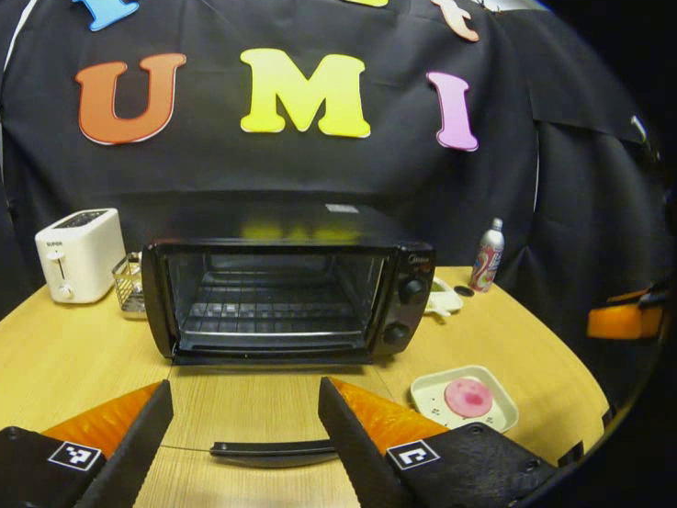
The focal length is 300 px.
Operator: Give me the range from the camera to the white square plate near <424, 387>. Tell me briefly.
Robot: Looking through the camera, the white square plate near <424, 387> is about 360 mm away.
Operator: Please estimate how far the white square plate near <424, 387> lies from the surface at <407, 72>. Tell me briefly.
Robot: The distance from the white square plate near <424, 387> to the surface at <407, 72> is 915 mm.
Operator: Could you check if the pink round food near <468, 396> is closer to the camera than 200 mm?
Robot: nope
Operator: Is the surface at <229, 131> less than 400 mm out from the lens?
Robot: nope
